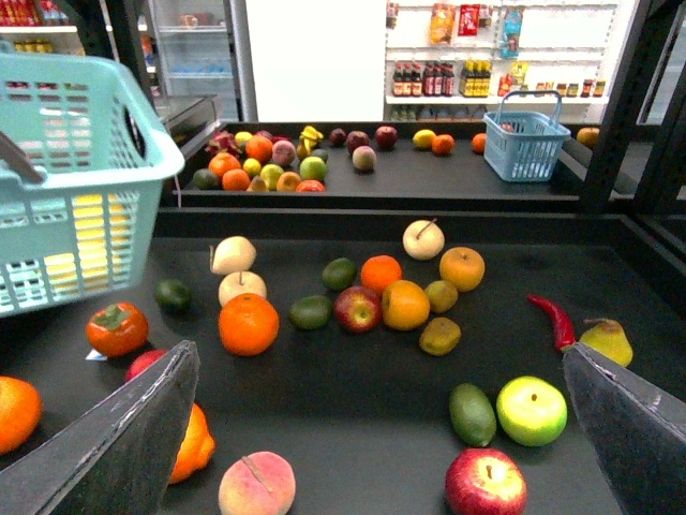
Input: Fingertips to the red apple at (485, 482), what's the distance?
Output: My estimate: 43.4 cm.
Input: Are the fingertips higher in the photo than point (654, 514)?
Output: Yes.
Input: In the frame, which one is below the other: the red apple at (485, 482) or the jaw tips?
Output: The red apple at (485, 482) appears below the jaw tips in the frame.
